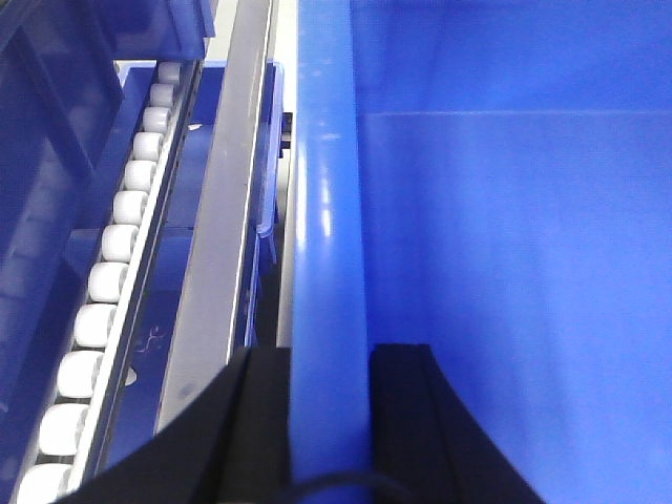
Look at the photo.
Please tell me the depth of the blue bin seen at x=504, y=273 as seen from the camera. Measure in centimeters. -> Somewhere near 28.9 cm.
